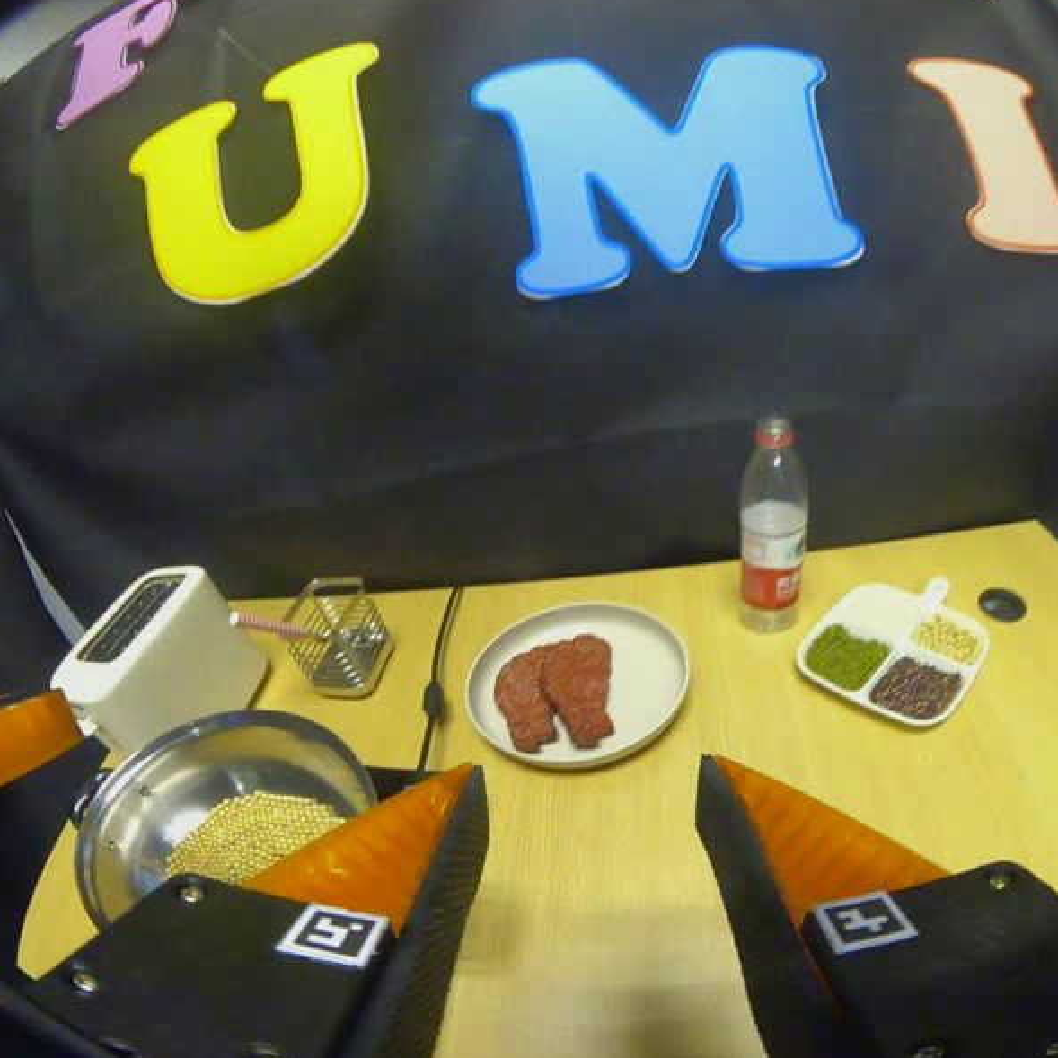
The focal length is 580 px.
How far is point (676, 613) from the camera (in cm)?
61.0
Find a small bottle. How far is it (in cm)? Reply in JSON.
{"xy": [776, 496], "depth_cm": 47.6}
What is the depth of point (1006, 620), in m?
0.467
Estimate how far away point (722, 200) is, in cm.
44.1
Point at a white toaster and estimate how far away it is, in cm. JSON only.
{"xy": [162, 667], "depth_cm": 40.5}
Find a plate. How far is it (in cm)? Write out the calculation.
Position in the image: (649, 649)
Opposite edges: (467, 685), (687, 685)
Apparent size = 687 - 467 = 220 px
Actual size ≈ 20.6 cm
Distance from the camera = focal length × actual size / apparent size = 580 × 20.6 / 220 = 54.3 cm
